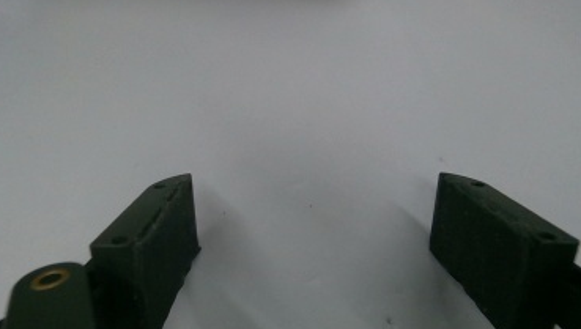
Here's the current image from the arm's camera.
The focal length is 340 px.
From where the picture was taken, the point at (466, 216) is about 3.4 in away.
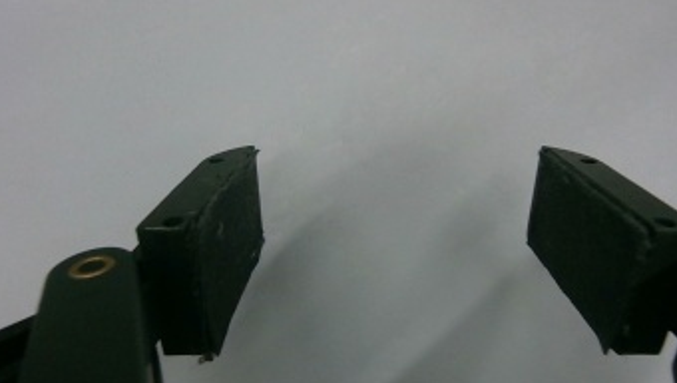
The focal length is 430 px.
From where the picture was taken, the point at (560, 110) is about 5.3 in away.
